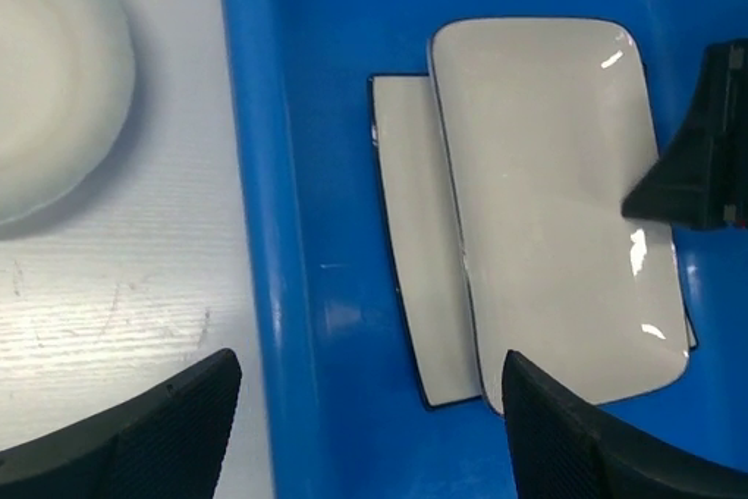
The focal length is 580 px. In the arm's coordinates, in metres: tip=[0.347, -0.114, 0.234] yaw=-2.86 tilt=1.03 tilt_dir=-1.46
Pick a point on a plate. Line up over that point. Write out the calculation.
Plate: at (27, 47)
Where the gripper would land: (316, 361)
Gap right in the image: about -0.150 m
Gap up in the image: about 0.175 m
Image right, in the arm's axes = (cos(yaw), sin(yaw)) = (cos(-2.86), sin(-2.86)) = (-0.961, -0.278)
Image up, in the arm's axes = (-sin(yaw), cos(yaw)) = (0.278, -0.961)
Move = gap right * image right + gap up * image up = -0.150 * (-0.961, -0.278) + 0.175 * (0.278, -0.961) = (0.193, -0.126) m
Target = tip + move = (0.347, -0.114) + (0.193, -0.126) = (0.540, -0.240) m
Length of the move = sqrt(0.193^2 + (-0.126)^2) = 0.230 m
Lined up already (within 0.02 m)? 0.230 >= 0.02, so no
